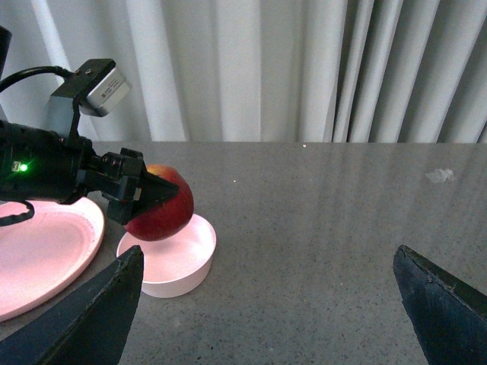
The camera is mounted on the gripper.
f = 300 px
**Question:** Camera distance of the plate at (x=46, y=250)?
[A] 612 millimeters
[B] 423 millimeters
**Answer:** B

**Question:** Tell me the along-axis distance from the gripper's tips to the apple.
[A] 114 millimeters
[B] 294 millimeters
[C] 473 millimeters
[D] 183 millimeters
**Answer:** D

**Question:** How far is the apple displaced sideways from the gripper fingers?
[A] 92 millimeters right
[B] 92 millimeters left
**Answer:** B

**Question:** Tell me whether the plate at (x=46, y=250) is left or right of the end effector.
[A] right
[B] left
**Answer:** B

